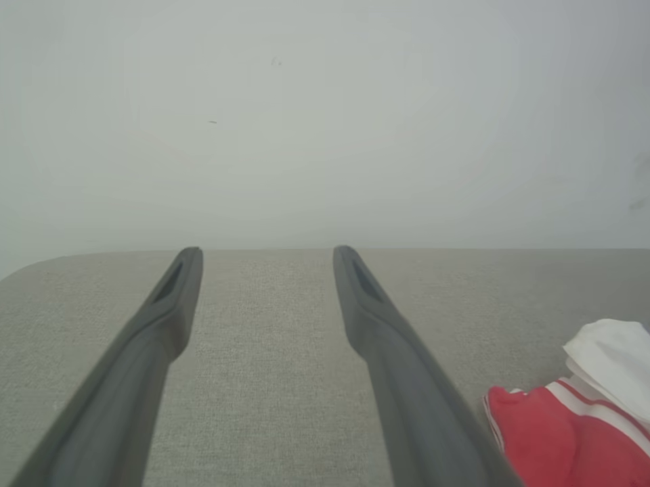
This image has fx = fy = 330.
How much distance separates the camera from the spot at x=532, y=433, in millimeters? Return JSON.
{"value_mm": 219}

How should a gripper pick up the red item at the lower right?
Pinch a raised fold gently and lift it slowly so the fabric doesn't slip.

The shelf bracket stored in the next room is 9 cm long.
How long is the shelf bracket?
9 cm

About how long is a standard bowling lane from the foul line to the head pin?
It is about 18.3 metres, or 60 feet, long.

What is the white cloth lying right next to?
A red cloth with white stripes

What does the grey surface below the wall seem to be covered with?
It seems to be covered with a woven fabric.

